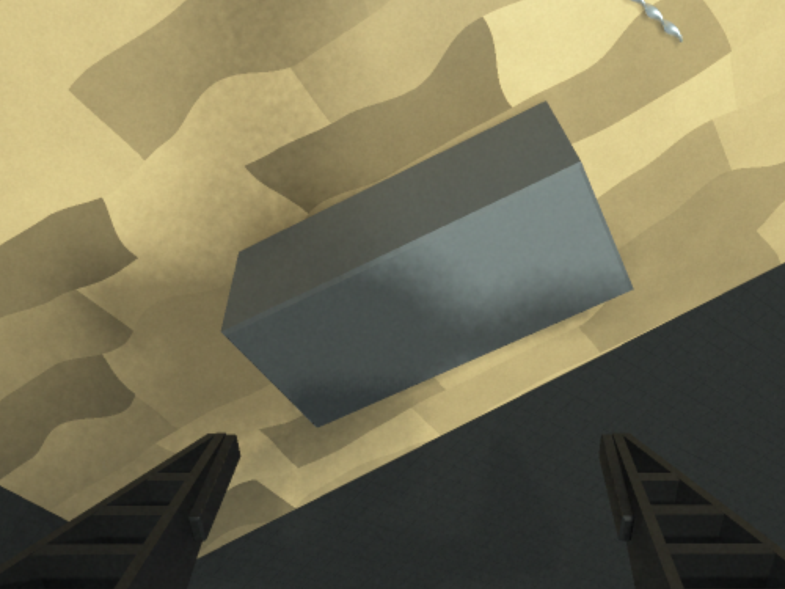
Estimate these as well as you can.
Point (203, 110) is on the left or the right of the end effector? Reply in plain English. To line up with point (203, 110), the gripper must shift left.
Euclidean distance, fingertips → point (768, 321), in cm? Reply in plain English. The gap between the jaw tips and point (768, 321) is about 20.1 cm.
Fingertips: closer than 10 cm to the block? Return a boolean. True
If the end effector travels 21 cm straight along where it's pointed, does it stop short of point (203, 110)? Return a boolean. False
If the gripper were to line up with point (501, 550), would it shift left or right? Reply in plain English. With respect to the fingers, point (501, 550) is located on the right.
Suppose you drive the end effector forward by 6 cm. Would you still come up short of point (501, 550)? Return a boolean. True
